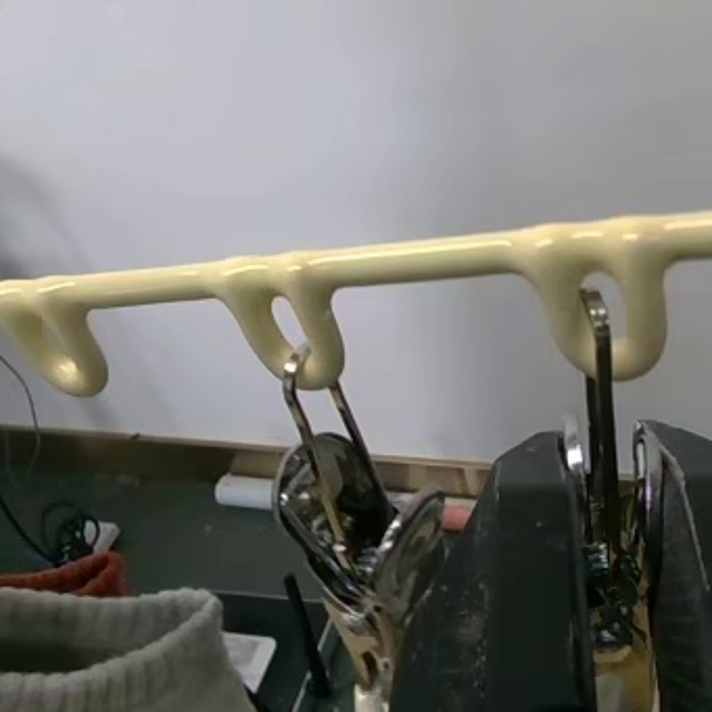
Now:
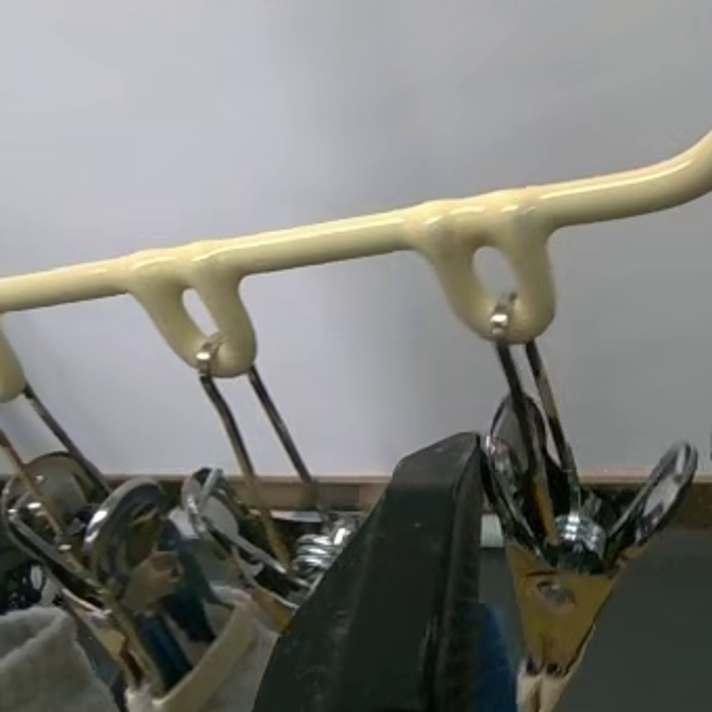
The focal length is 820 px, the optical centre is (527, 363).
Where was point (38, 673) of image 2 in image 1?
[185, 657]
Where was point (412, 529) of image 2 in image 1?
on the gripper
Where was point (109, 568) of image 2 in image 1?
moved
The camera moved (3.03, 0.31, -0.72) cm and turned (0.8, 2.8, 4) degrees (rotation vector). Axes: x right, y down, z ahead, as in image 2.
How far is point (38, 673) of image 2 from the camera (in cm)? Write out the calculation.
In image 1: (185, 657)
Lens distortion: too large to triangulate
Depth ≈ 17.8 cm
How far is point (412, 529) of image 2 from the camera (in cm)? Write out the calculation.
In image 1: it moves with the camera, so can't triangulate
Depth ≈ 7.8 cm
